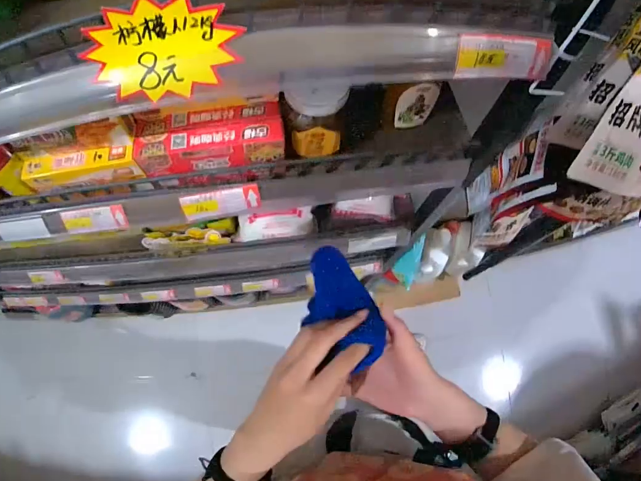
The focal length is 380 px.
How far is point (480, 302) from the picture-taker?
155.0cm

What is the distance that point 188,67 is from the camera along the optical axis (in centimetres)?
21.7

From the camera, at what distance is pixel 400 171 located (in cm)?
48.6

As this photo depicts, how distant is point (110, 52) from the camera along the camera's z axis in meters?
0.20

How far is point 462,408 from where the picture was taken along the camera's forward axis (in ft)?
1.12

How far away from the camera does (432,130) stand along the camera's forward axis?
0.45 m

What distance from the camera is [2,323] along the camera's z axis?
1640 millimetres

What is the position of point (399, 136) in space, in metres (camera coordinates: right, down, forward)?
(0.100, -0.129, 0.457)

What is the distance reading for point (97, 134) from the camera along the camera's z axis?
319 mm

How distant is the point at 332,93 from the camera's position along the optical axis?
1.113 feet
